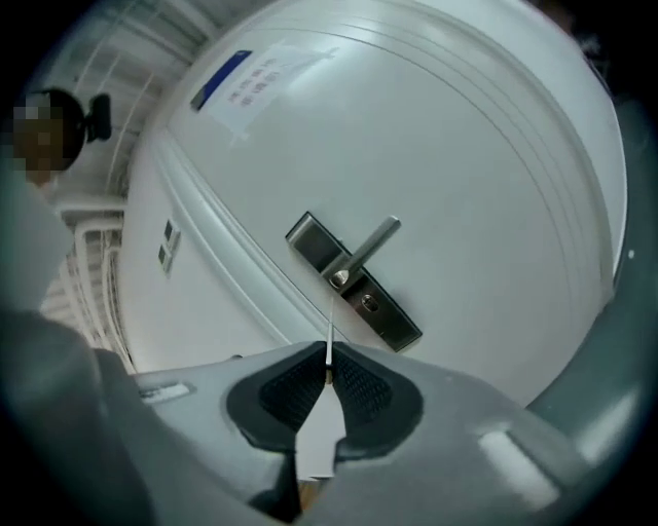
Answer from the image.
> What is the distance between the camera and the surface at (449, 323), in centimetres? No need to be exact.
25
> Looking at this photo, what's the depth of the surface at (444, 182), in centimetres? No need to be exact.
22
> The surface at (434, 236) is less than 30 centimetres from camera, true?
Yes.
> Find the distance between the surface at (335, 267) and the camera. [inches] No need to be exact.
11
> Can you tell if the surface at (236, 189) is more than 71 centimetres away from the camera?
No.
